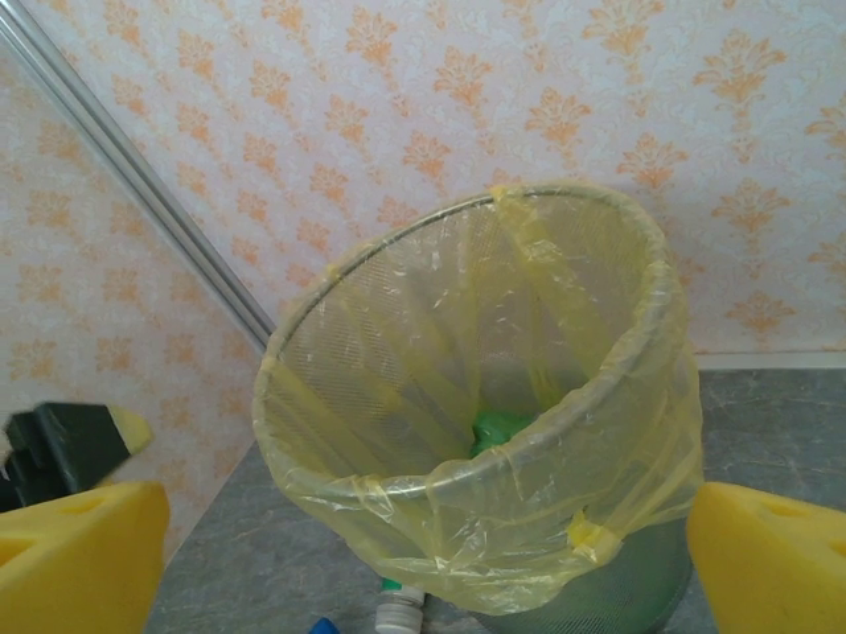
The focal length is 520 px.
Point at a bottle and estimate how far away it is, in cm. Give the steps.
Pixel: (401, 610)
Edge pixels: (379, 605), (420, 609)
Apparent span = sqrt((420 - 379)^2 + (609 - 605)^2) = 41 px
Physical span: about 3.6 cm
Distance = focal length * physical span / apparent span = 520 * 3.6 / 41 = 45.7 cm
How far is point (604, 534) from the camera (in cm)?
23.3
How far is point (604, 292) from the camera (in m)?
0.385
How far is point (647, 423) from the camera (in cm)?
22.5
